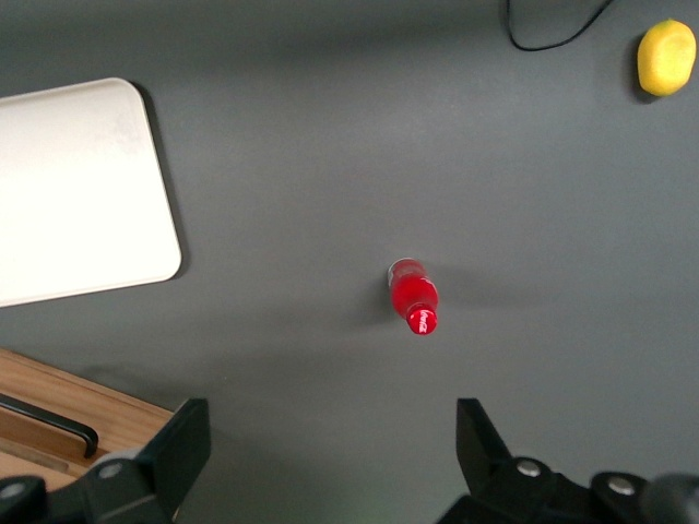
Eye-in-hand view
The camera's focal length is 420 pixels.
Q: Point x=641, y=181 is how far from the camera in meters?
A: 0.551 m.
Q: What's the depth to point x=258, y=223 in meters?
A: Maybe 0.574 m.
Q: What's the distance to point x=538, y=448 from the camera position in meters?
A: The depth is 0.633 m.
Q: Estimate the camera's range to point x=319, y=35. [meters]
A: Point x=319, y=35 sits about 0.524 m away.
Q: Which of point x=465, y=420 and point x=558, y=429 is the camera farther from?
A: Point x=558, y=429.
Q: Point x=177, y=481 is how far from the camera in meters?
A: Depth: 0.118 m.
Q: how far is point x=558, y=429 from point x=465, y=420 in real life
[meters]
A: My estimate is 0.604 m.
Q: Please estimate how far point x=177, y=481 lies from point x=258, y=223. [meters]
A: Close to 0.478 m.
